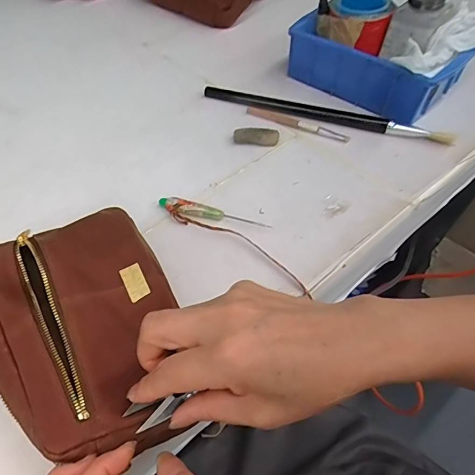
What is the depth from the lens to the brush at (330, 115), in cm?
48.7
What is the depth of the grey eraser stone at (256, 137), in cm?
47.2
